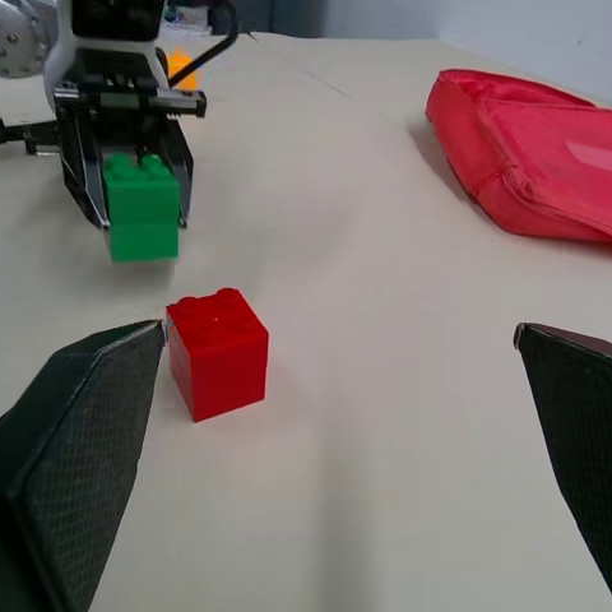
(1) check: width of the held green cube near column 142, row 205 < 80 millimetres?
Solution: yes
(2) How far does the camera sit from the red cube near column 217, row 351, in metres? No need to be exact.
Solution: about 0.19 metres
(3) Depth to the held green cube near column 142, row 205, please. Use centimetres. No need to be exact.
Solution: about 22 centimetres
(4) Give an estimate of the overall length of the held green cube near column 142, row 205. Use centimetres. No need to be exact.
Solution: about 5 centimetres
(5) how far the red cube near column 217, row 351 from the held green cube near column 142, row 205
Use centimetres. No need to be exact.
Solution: about 8 centimetres
